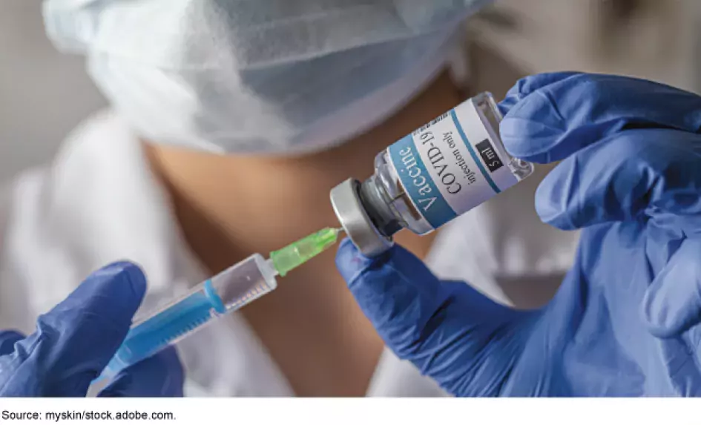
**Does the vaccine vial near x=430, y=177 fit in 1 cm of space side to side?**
No.

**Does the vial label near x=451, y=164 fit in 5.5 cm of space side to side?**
Yes.

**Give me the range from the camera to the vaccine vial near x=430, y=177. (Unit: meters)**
Roughly 0.198 m.

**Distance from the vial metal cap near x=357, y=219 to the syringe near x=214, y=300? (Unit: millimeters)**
Close to 48 mm.

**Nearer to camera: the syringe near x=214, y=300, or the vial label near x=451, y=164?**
I'd say the vial label.

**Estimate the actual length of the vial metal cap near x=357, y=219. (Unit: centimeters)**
1.9 cm, roughly.

